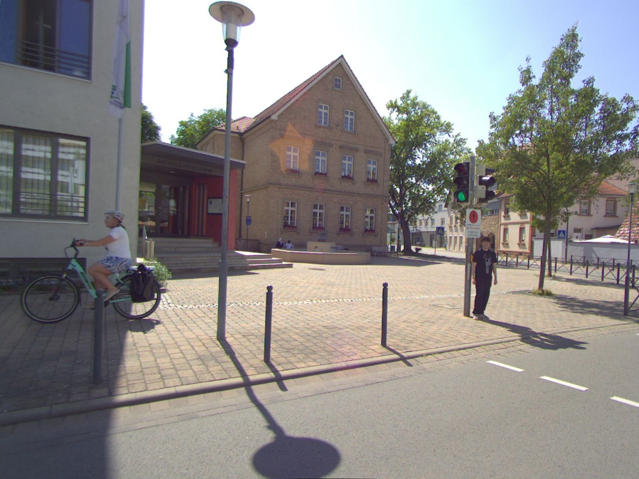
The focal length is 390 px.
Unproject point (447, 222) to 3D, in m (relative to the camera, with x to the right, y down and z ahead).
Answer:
(22.21, -2.90, 67.26)

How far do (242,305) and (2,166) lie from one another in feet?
21.4

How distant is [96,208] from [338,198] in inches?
942

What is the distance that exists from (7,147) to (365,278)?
10.3 metres

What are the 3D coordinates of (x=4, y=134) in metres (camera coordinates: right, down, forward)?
(-7.15, -2.28, 9.22)

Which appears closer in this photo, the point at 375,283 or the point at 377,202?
the point at 375,283

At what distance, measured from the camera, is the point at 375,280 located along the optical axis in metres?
13.3

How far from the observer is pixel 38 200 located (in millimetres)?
9542

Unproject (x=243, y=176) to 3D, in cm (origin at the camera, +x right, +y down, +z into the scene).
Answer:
(-670, -536, 3490)

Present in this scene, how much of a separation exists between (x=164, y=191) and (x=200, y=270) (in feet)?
20.8

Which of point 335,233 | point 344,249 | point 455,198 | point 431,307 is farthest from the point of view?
point 335,233

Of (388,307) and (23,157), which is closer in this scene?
(388,307)

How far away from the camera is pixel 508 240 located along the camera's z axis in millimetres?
46410

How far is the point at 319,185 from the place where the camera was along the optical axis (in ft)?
104

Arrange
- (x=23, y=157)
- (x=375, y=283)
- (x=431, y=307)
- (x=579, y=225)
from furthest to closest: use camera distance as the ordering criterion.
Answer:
(x=579, y=225) → (x=375, y=283) → (x=23, y=157) → (x=431, y=307)

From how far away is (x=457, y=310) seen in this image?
8.48 meters

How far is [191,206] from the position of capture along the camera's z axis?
18.8m

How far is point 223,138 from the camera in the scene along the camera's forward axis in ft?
18.5

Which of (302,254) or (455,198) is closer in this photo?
(455,198)

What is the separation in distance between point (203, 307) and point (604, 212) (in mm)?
48010

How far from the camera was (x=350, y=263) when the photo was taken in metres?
20.0

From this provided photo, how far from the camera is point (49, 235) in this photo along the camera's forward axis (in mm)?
9268

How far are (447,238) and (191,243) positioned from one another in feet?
191
